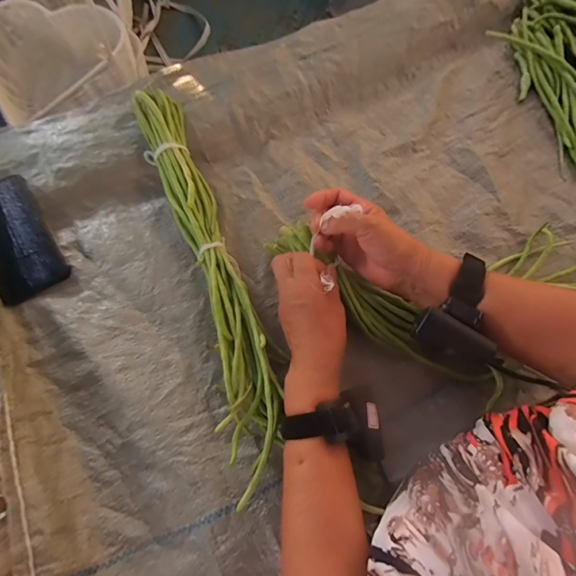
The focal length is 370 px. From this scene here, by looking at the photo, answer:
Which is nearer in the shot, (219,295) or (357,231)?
(357,231)

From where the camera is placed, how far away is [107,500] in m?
0.37

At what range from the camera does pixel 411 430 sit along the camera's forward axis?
1.262ft

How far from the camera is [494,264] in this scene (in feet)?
1.48

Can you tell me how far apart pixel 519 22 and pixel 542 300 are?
0.51 m

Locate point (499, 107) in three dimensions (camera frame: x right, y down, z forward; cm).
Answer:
(31.4, -26.7, 54.5)

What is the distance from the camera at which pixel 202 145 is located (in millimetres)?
528

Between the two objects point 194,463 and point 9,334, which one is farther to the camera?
point 9,334

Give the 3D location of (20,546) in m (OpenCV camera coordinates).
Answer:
(-0.225, 0.218, 0.310)

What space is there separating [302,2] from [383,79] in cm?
71.8

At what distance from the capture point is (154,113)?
495mm

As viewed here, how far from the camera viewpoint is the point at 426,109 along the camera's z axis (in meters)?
0.54

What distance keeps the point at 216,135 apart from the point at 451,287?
1.258 ft

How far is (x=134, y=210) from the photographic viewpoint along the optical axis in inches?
19.98

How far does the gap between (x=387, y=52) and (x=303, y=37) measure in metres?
0.14

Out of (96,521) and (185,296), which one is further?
(185,296)

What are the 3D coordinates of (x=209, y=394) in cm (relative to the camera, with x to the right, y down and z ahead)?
(-8.7, 11.8, 40.9)

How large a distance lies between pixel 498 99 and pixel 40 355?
713 mm

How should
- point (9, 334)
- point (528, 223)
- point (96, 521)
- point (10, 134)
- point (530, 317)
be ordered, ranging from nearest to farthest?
1. point (530, 317)
2. point (96, 521)
3. point (9, 334)
4. point (528, 223)
5. point (10, 134)

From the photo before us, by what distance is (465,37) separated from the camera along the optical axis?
598 millimetres

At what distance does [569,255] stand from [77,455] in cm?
61.0

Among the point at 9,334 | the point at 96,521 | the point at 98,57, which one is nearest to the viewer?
the point at 96,521

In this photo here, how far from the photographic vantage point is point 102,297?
17.87 inches
